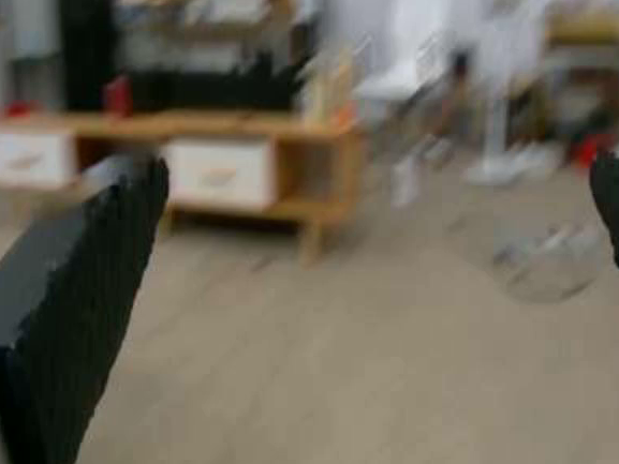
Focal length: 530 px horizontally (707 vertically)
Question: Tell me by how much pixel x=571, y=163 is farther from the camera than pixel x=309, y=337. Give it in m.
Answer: roughly 1.72 meters

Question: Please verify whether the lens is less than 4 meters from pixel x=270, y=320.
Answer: yes

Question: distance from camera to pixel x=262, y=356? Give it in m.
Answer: roughly 1.43 meters

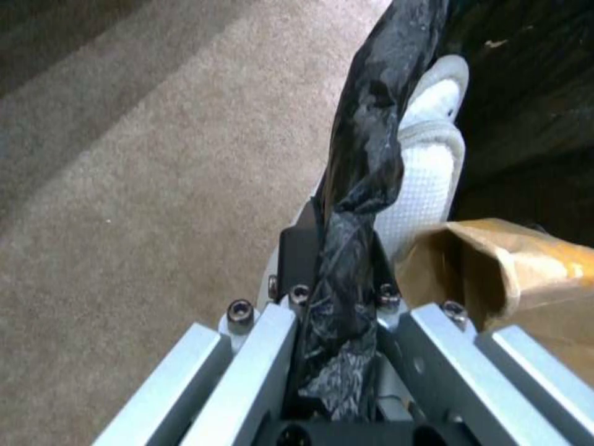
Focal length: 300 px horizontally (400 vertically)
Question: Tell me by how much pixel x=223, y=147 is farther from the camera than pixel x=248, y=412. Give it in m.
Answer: roughly 0.41 meters

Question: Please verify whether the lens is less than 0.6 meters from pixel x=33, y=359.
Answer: yes

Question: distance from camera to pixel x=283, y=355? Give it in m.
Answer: roughly 0.08 meters

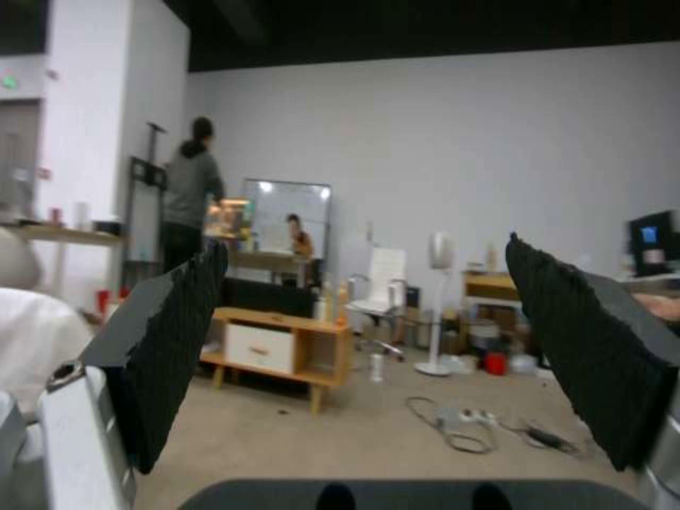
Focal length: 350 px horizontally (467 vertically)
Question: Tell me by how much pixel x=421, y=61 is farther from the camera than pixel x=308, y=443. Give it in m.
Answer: roughly 3.27 meters

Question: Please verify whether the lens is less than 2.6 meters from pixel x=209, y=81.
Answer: no

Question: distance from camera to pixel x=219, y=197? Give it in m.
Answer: roughly 3.27 meters

